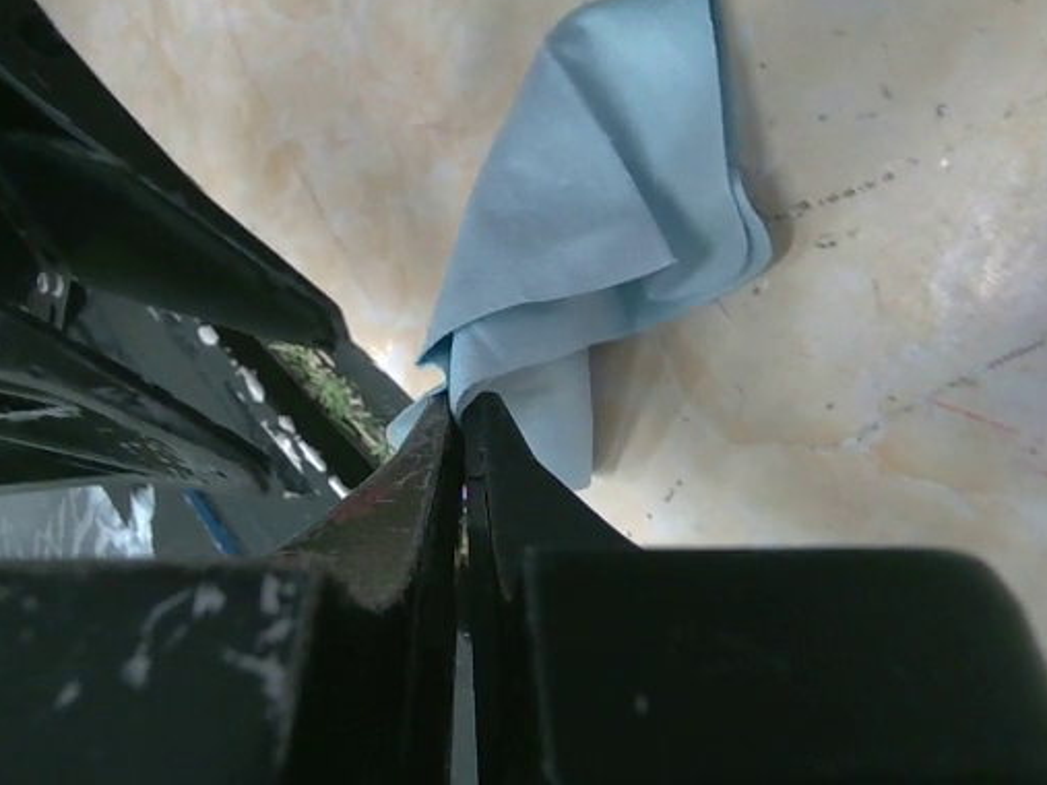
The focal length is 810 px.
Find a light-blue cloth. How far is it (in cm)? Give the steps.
Pixel: (612, 222)
Endpoints: (479, 177), (759, 272)
Span in pixels = √((759 − 479)² + (272 − 177)²) = 296 px
Physical span ≈ 5.7 cm
Distance = focal length × physical span ÷ span in pixels = 810 × 5.7 ÷ 296 = 15.6 cm
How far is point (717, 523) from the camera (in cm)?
16.3
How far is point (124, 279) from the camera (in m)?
0.178
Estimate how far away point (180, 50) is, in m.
0.296
